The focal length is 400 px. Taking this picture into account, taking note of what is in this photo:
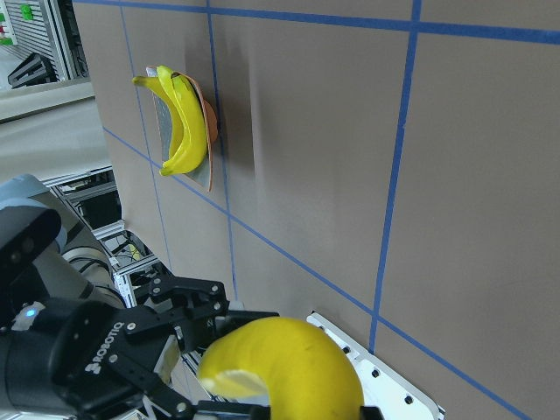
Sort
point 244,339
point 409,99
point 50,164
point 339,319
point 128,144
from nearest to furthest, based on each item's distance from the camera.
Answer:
point 244,339, point 409,99, point 339,319, point 128,144, point 50,164

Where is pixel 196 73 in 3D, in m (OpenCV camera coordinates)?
(-0.162, -0.262, 0.779)

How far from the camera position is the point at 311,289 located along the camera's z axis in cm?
72.3

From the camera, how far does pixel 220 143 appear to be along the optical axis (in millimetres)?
800

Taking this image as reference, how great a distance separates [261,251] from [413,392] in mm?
375

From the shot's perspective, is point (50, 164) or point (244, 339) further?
point (50, 164)

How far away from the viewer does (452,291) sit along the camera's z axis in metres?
0.48

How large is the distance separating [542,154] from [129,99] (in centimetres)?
103.4

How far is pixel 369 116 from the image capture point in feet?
1.60

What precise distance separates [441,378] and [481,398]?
0.05 meters

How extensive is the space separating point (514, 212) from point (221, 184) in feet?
1.92

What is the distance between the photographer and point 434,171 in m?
0.45

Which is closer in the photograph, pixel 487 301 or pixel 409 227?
pixel 487 301

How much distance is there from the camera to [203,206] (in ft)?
3.17

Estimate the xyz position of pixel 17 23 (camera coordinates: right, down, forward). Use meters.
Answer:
(-1.372, -0.967, 2.091)

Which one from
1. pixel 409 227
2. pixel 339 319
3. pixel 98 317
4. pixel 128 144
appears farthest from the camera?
pixel 128 144

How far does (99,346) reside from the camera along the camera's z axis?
273 mm

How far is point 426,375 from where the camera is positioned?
565 mm

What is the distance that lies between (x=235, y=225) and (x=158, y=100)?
0.30 meters

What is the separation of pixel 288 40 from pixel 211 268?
2.197 feet

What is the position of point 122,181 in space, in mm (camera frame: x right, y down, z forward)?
(-572, -98, 1460)

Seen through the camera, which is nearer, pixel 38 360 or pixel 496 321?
pixel 38 360

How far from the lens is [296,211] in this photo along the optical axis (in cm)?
67.8
